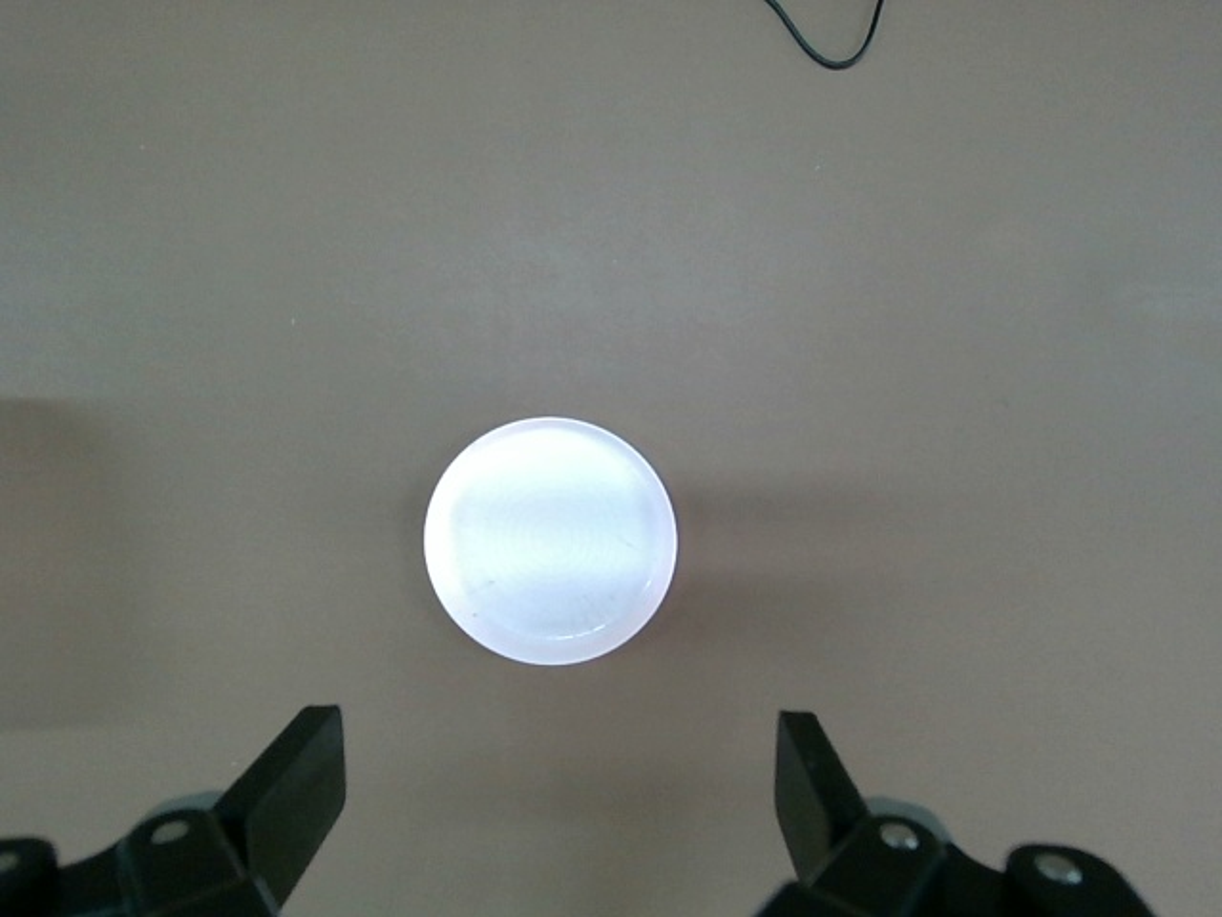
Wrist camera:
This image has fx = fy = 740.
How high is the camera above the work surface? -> It's 55 cm up.
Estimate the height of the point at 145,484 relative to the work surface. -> It's 0 cm up.
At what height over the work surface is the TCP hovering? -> The tips are 39 cm up.
